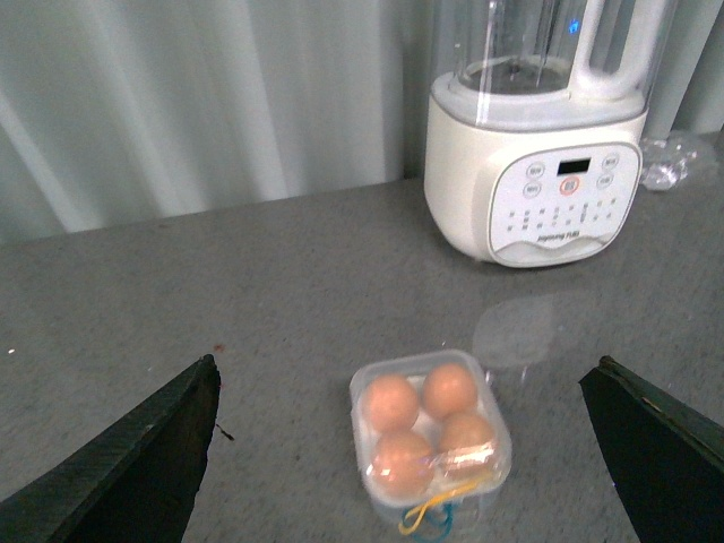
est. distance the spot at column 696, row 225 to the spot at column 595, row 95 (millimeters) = 252
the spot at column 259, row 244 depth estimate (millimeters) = 591
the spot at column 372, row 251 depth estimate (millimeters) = 560
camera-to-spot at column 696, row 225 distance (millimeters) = 550
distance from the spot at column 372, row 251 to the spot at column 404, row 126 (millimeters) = 215
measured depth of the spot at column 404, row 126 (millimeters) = 653
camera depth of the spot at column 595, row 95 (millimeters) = 425
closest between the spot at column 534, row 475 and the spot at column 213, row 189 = spot at column 534, row 475
